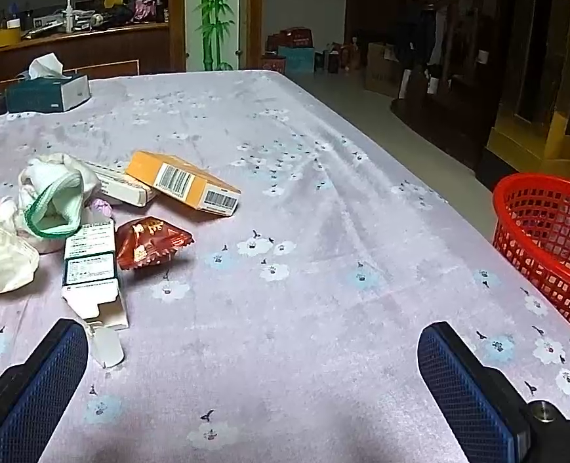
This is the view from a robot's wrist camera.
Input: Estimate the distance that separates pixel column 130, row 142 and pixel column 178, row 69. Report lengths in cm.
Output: 82.3 cm
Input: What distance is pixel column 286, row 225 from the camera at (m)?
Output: 0.323 m
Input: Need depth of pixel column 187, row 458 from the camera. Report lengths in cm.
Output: 15.5 cm
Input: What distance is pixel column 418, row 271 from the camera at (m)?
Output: 0.275 m
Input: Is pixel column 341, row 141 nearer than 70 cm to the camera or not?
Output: Yep
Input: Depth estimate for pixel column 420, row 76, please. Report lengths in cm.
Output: 308.2 cm
